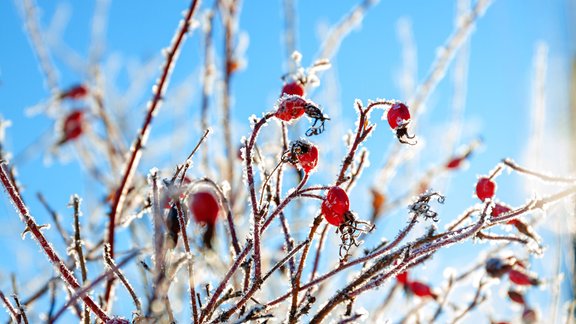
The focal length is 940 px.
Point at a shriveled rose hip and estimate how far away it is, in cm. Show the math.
Location: (204, 207)
Edge pixels: (198, 192), (211, 224)
Size in pixels = √((211 - 198)² + (224 - 192)²) = 35 px
Real size ≈ 1.6 cm
Distance from the camera = focal length × real size / size in pixels = 940 × 1.6 / 35 = 43.0 cm
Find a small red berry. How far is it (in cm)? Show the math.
Location: (335, 206)
Edge pixels: (333, 224), (338, 187)
Size in pixels = √((338 - 333)² + (224 - 187)²) = 37 px
Real size ≈ 1.7 cm
Distance from the camera = focal length × real size / size in pixels = 940 × 1.7 / 37 = 43.2 cm
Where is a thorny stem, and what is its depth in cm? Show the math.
Location: (396, 270)
Edge pixels: (312, 320), (486, 216)
Size in pixels = √((486 - 312)² + (320 - 216)²) = 203 px
Real size ≈ 8.4 cm
Distance from the camera = focal length × real size / size in pixels = 940 × 8.4 / 203 = 38.9 cm
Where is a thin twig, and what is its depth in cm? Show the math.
Location: (121, 278)
Edge pixels: (104, 244), (141, 313)
Size in pixels = √((141 - 104)² + (313 - 244)²) = 78 px
Real size ≈ 3.3 cm
Distance from the camera = focal length × real size / size in pixels = 940 × 3.3 / 78 = 39.8 cm
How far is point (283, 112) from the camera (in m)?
0.412
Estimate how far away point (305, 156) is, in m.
0.423
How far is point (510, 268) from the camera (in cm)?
50.4
